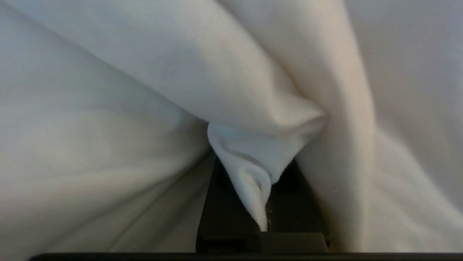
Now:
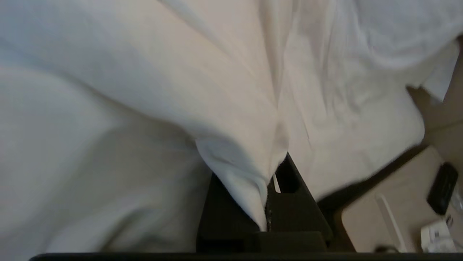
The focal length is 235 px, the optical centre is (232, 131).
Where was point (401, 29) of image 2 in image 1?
out of view
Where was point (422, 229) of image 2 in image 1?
out of view
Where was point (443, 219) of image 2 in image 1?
out of view
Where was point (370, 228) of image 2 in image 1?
out of view
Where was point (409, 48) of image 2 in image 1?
out of view
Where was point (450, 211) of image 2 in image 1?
out of view
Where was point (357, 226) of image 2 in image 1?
out of view
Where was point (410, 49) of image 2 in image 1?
out of view
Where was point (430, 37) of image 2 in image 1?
out of view
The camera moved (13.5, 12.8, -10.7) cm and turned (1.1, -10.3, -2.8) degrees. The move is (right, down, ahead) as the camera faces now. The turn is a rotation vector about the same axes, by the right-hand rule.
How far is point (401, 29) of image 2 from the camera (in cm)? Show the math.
In image 1: out of view, so can't triangulate
Depth by eye ~ 34.8 cm
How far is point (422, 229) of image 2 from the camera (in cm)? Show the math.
In image 1: out of view, so can't triangulate
Depth by eye ~ 50.7 cm
